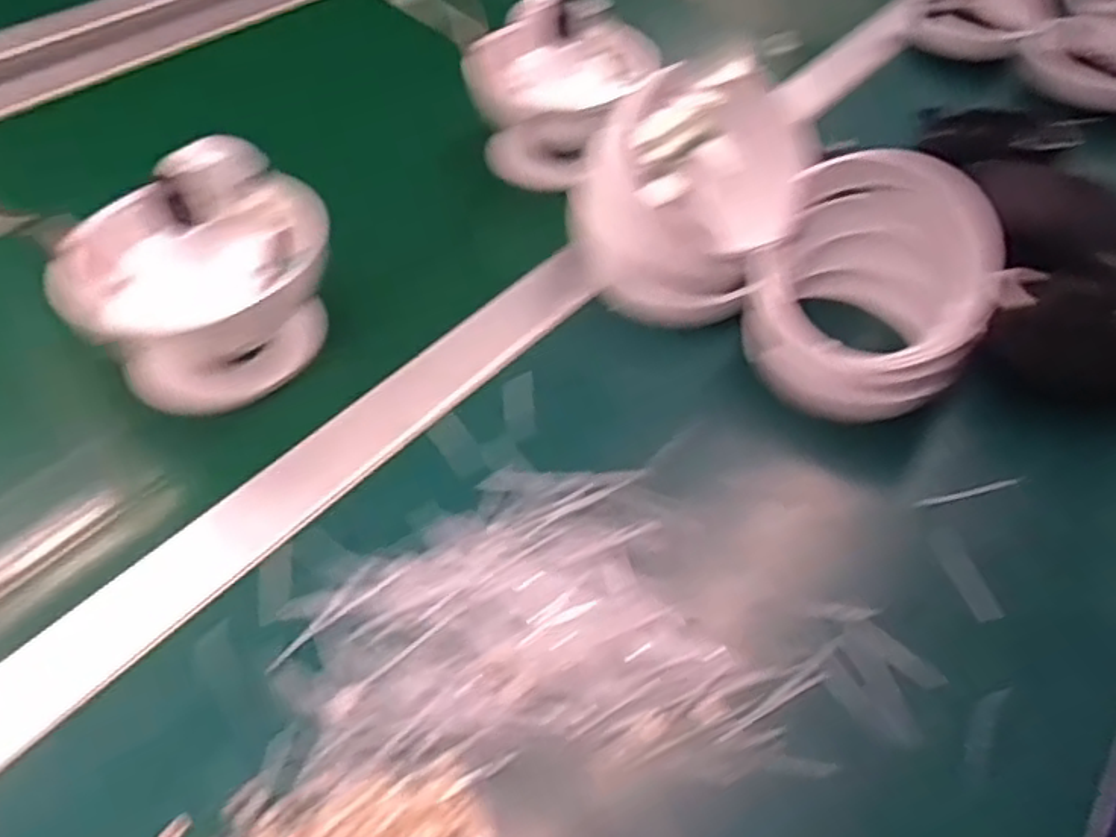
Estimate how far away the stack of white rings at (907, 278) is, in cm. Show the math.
Edges: (878, 148), (878, 421)
Actual span: about 14.8 cm
Span in the image = 421 - 148 = 273 px
Focal length: about 860 px
Distance = focal length * actual span / span in the image = 860 * 14.8 / 273 = 46.6 cm
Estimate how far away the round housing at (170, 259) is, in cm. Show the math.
Edges: (128, 387), (321, 198)
Actual span: about 14.3 cm
Span in the image = sqrt((321 - 128)^2 + (387 - 198)^2) = 270 px
Distance = focal length * actual span / span in the image = 860 * 14.3 / 270 = 45.5 cm
